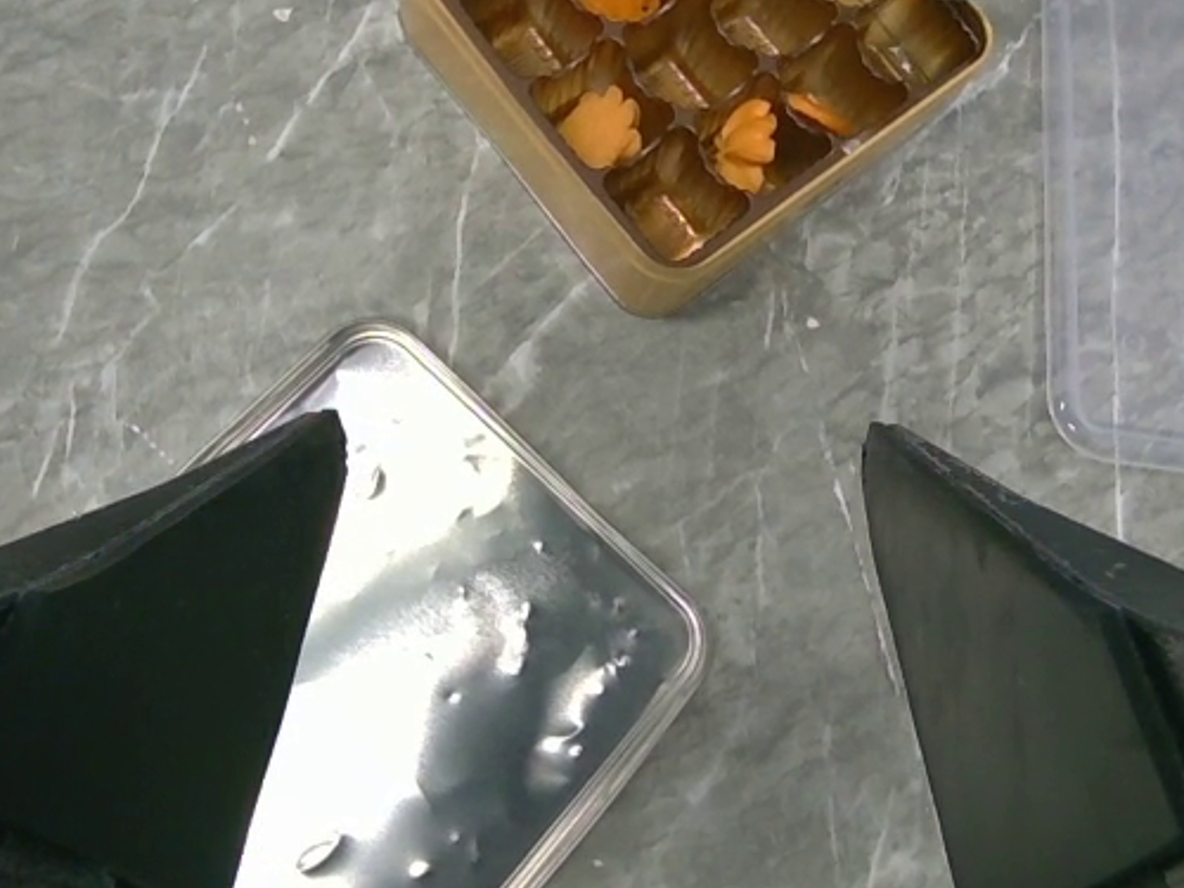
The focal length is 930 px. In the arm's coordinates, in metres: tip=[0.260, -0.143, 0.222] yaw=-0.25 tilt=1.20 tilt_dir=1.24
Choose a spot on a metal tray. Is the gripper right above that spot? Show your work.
Metal tray: at (503, 657)
Spot straight below the gripper: (522, 544)
Offset right in the picture ≈ -0.004 m
Offset up in the picture ≈ -0.040 m
Picture right, in the arm's axes = (cos(yaw), sin(yaw)) = (cos(-0.25), sin(-0.25)) = (0.969, -0.247)
Picture up, in the arm's axes = (-sin(yaw), cos(yaw)) = (0.247, 0.969)
Move = offset right * picture right + offset up * picture up = -0.004 * (0.969, -0.247) + (-0.040) * (0.247, 0.969) = (-0.014, -0.038) m
New position = tip + move = (0.260, -0.143) + (-0.014, -0.038) = (0.246, -0.181) m
Distance to move = sqrt((-0.014)^2 + (-0.038)^2) = 0.040 m
Lined up (within 0.02 m)? 0.040 >= 0.02, so no
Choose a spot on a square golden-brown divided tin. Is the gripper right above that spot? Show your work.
Square golden-brown divided tin: at (796, 17)
Spot straight below the gripper: (522, 544)
Offset right in the picture ≈ 0.100 m
Offset up in the picture ≈ 0.210 m
Picture right, in the arm's axes = (cos(yaw), sin(yaw)) = (cos(-0.25), sin(-0.25)) = (0.969, -0.247)
Picture up, in the arm's axes = (-sin(yaw), cos(yaw)) = (0.247, 0.969)
Move = offset right * picture right + offset up * picture up = 0.100 * (0.969, -0.247) + 0.210 * (0.247, 0.969) = (0.149, 0.179) m
New position = tip + move = (0.260, -0.143) + (0.149, 0.179) = (0.409, 0.036) m
Distance to move = sqrt(0.149^2 + 0.179^2) = 0.233 m
Lined up (within 0.02 m)? 0.233 >= 0.02, so no
